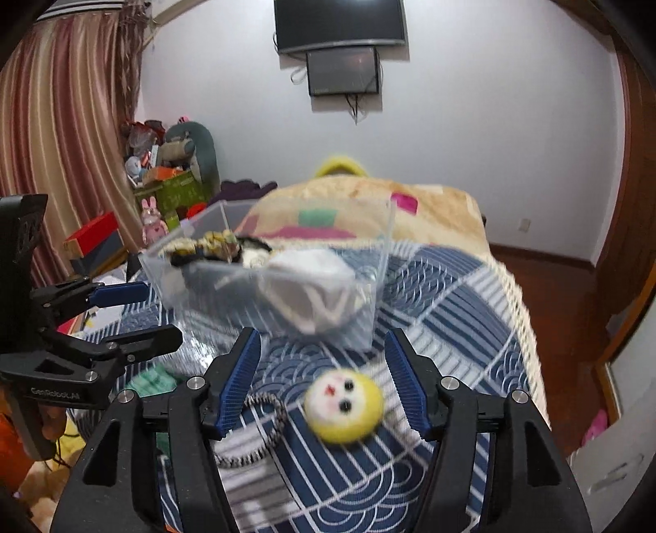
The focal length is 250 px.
pixel (x=285, y=160) distance from lens (millimeters): 1529
pixel (x=288, y=275) depth from viewpoint (millimeters): 172
lens-to-pixel (x=528, y=227) distance (millimeters): 1296
pixel (x=382, y=78) depth from viewpoint (millimeters): 1080
pixel (x=499, y=378) observed depth (millimeters): 139
